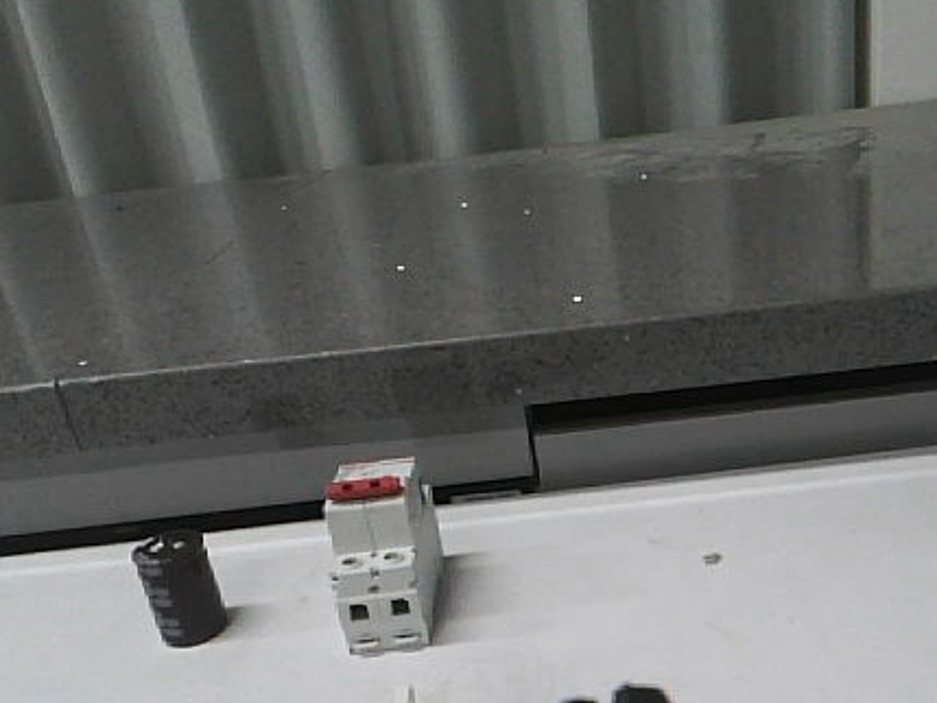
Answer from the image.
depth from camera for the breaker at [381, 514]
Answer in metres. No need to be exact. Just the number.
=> 0.46
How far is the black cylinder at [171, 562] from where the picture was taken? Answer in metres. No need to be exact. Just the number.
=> 0.48
